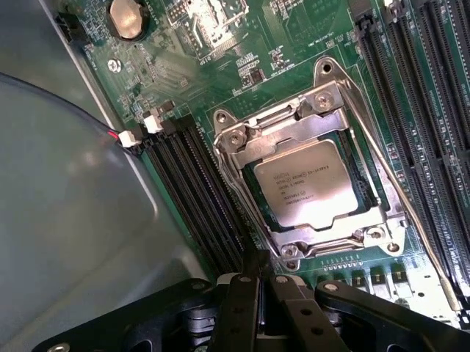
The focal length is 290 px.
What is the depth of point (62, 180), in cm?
14.0
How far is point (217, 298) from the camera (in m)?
0.105
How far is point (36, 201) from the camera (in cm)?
12.7
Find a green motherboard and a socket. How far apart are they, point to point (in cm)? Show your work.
Green motherboard: pixel (287, 44), depth: about 13.0 cm
Socket: pixel (312, 186), depth: about 14.3 cm
Offset in the image plane: about 6.7 cm
Depth offset = 14.3 - 13.0 = 1.3 cm
Total distance = sqrt(offset in the image plane^2 + depth offset^2) = sqrt(6.7^2 + 1.3^2) = 6.8 cm
